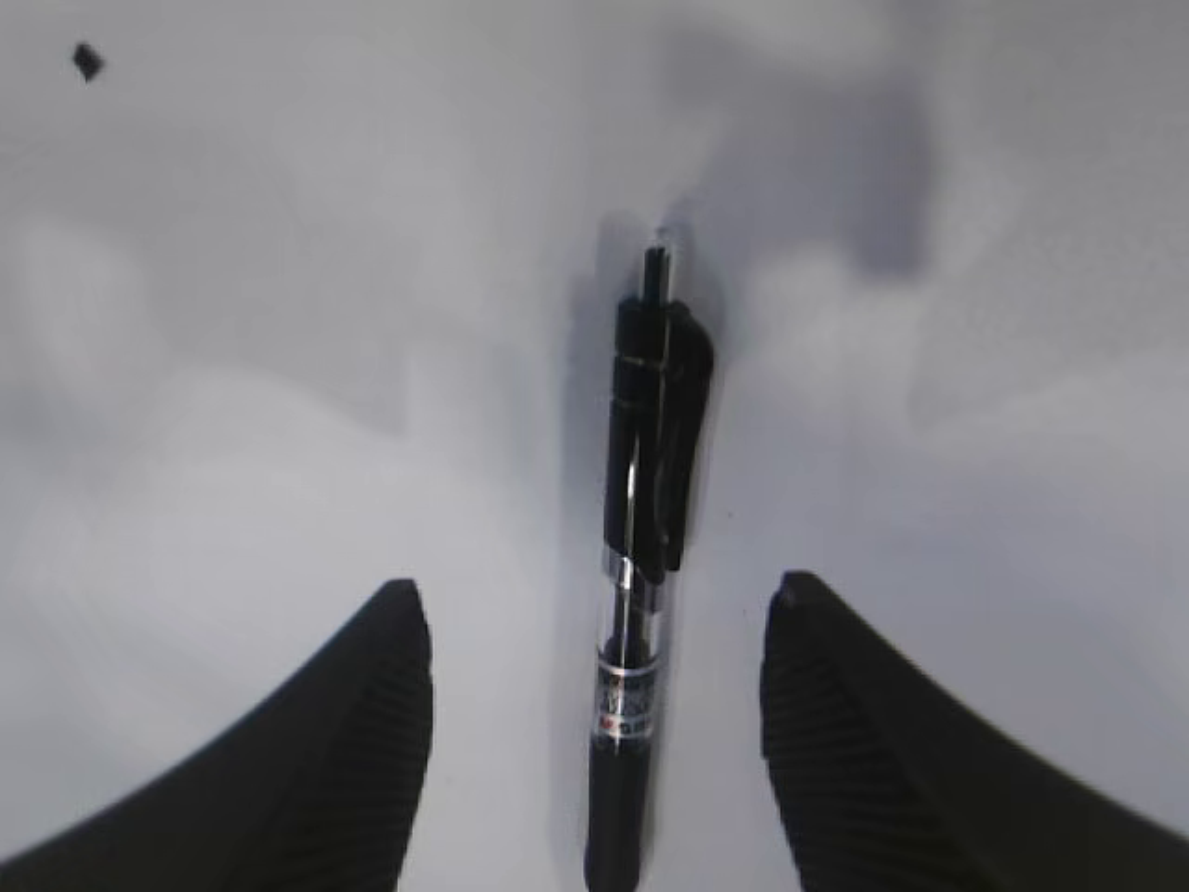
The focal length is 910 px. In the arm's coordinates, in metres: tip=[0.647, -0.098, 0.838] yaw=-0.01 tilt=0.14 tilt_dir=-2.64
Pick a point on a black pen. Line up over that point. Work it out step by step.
Black pen: pixel (640, 560)
Where the gripper would land: (611, 469)
Gap right in the image: about 0.006 m
Gap up in the image: about -0.017 m
Image right, in the arm's axes = (cos(yaw), sin(yaw)) = (cos(-0.01), sin(-0.01)) = (1.000, -0.010)
Image up, in the arm's axes = (-sin(yaw), cos(yaw)) = (0.010, 1.000)
Move = gap right * image right + gap up * image up = 0.006 * (1.000, -0.010) + (-0.017) * (0.010, 1.000) = (0.006, -0.017) m
New position = tip + move = (0.647, -0.098) + (0.006, -0.017) = (0.653, -0.115) m
Length of the move = sqrt(0.006^2 + (-0.017)^2) = 0.018 m
Lined up already (within 0.02 m)? 0.018 < 0.02, so yes
